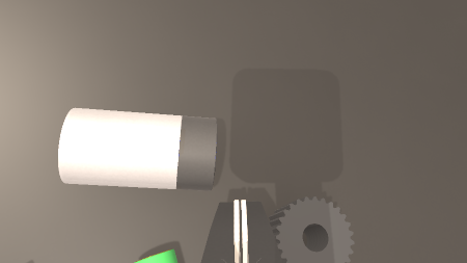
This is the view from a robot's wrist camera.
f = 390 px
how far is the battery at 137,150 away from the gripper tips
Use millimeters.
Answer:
roughly 38 mm
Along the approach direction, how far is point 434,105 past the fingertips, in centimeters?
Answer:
roughly 6.0 cm
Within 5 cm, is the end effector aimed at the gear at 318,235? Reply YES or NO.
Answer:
YES
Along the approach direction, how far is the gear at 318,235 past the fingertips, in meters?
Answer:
roughly 0.008 m
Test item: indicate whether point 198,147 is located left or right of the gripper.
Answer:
left
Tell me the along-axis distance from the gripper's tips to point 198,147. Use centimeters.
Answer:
roughly 1.0 cm
